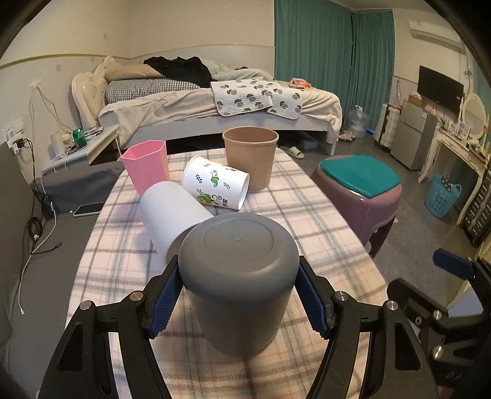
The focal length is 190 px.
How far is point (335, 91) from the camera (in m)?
2.536
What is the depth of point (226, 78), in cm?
137.7
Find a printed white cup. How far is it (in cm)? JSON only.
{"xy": [214, 183], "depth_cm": 24.0}
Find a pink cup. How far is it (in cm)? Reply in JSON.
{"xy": [145, 160], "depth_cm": 21.8}
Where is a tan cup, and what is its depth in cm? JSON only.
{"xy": [249, 146], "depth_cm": 25.4}
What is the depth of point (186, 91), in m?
1.106
